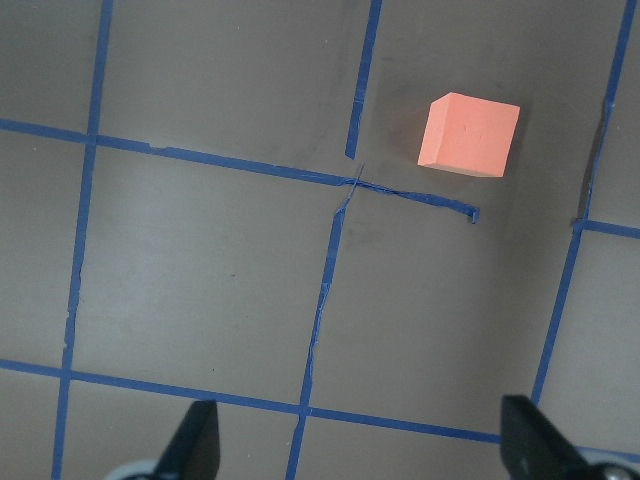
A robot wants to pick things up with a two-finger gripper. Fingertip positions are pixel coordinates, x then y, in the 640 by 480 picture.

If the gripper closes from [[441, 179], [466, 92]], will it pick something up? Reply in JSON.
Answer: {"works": true}

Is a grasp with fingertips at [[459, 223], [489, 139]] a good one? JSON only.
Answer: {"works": false, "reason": "finger_hits_object"}

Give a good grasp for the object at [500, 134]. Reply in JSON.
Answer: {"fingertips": [[432, 176], [500, 99]]}

